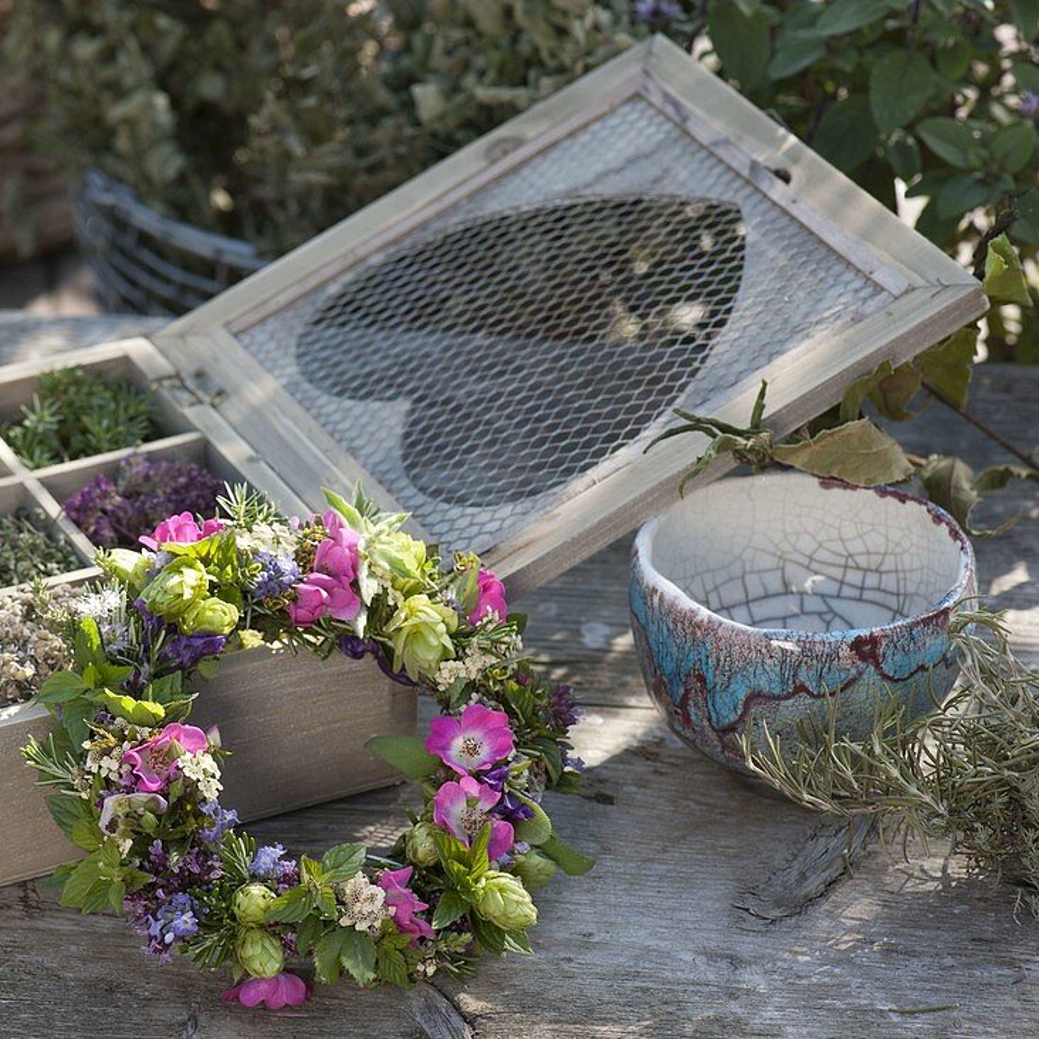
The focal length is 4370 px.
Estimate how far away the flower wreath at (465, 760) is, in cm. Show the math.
Edge pixels: (24, 760), (576, 760)
True span: about 19.0 cm
Span in the image = 576 - 24 = 552 px
Depth = focal length * true span / span in the image = 4370 * 19.0 / 552 = 150.4 cm
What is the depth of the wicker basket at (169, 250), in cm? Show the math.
Edge pixels: (82, 178), (265, 266)
True span: about 9.8 cm
Span in the image = sqrt((265 - 82)^2 + (266 - 178)^2) = 203 px
Depth = focal length * true span / span in the image = 4370 * 9.8 / 203 = 211.0 cm
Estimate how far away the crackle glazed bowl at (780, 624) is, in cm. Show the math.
Edge pixels: (628, 596), (976, 596)
True span: about 12.7 cm
Span in the image = 976 - 628 = 348 px
Depth = focal length * true span / span in the image = 4370 * 12.7 / 348 = 159.5 cm
